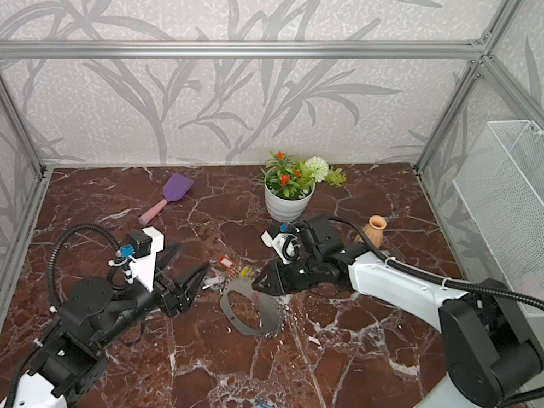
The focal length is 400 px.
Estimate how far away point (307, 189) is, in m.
1.049
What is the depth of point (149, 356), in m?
0.872
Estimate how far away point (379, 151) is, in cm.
124.2
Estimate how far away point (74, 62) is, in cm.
100.7
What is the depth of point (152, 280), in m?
0.599
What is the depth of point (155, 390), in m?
0.824
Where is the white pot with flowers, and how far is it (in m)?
(288, 186), 0.995 m
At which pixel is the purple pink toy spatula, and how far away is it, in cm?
(177, 186), 117.5 cm
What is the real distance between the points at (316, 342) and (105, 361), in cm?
50.5
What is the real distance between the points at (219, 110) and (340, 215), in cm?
44.5
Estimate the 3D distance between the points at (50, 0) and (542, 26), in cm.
104.1
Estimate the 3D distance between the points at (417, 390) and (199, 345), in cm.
45.9
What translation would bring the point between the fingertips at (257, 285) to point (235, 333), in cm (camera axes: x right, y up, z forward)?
-4.7, -11.0, 1.7
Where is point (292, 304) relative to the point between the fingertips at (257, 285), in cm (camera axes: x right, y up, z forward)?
8.9, -5.8, 6.2
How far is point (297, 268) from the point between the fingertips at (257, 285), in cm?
13.0
